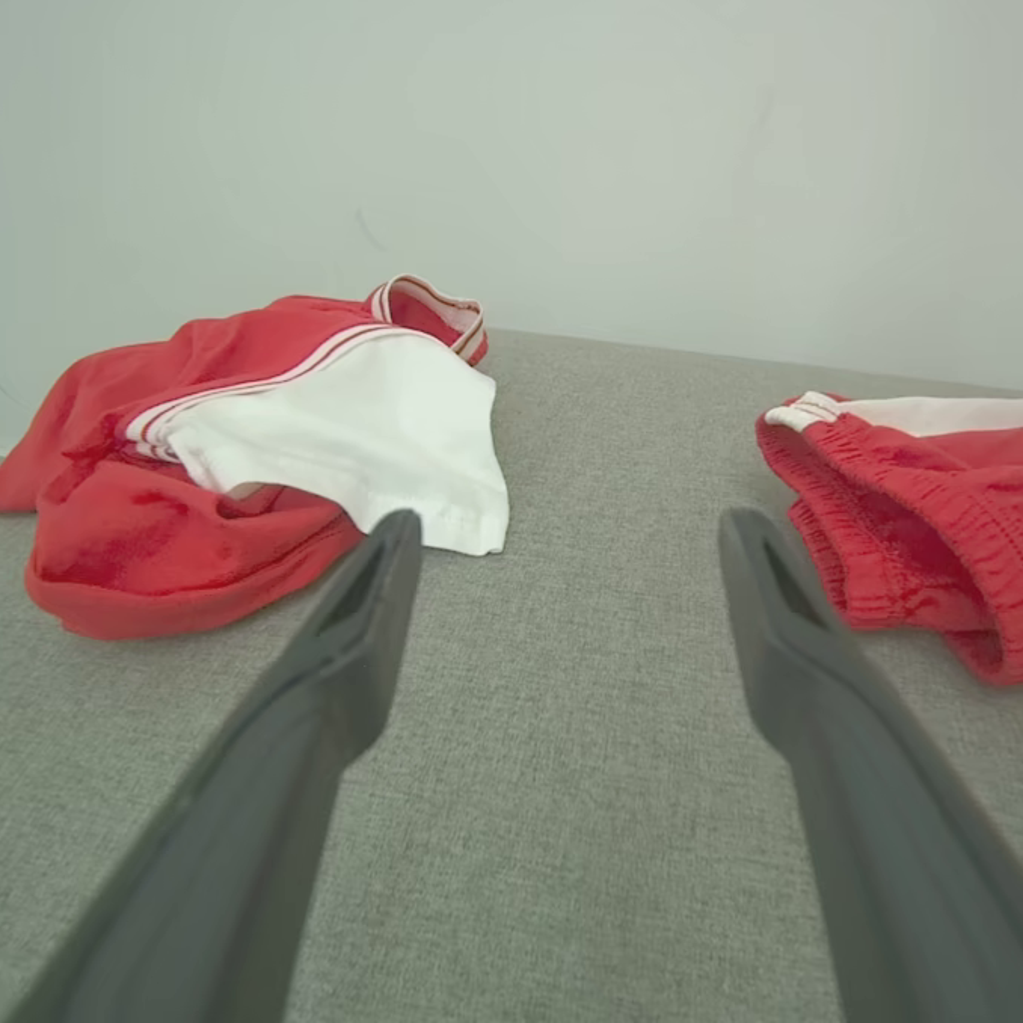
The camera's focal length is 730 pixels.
Input: Estimate the garment located at column 236, row 439's real width, not how big it looks in the image.
Output: About 16.4cm.
Input: At what distance from the camera does the garment located at column 236, row 439 appear?
Output: About 25.1cm.
